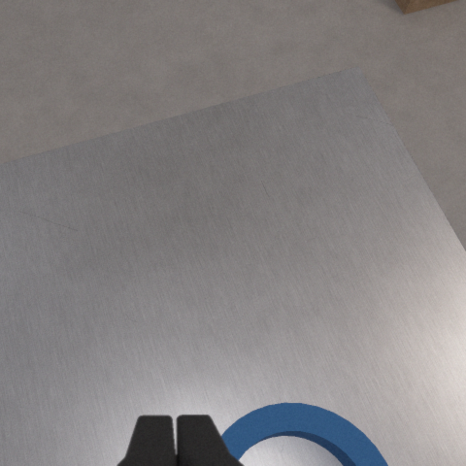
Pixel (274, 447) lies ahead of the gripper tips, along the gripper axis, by 210mm.
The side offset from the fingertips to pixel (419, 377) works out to 159mm to the right.
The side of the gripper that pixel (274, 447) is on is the right.
